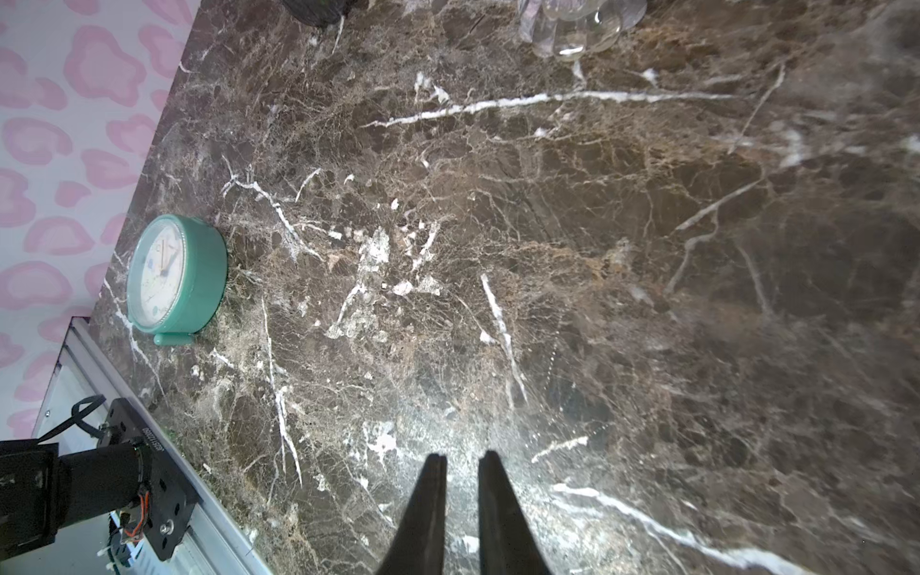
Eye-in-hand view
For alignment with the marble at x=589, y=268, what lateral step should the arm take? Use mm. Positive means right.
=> 83
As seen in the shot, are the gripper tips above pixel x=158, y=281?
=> no
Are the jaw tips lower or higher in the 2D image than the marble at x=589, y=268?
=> lower
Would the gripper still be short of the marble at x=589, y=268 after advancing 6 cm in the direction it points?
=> yes
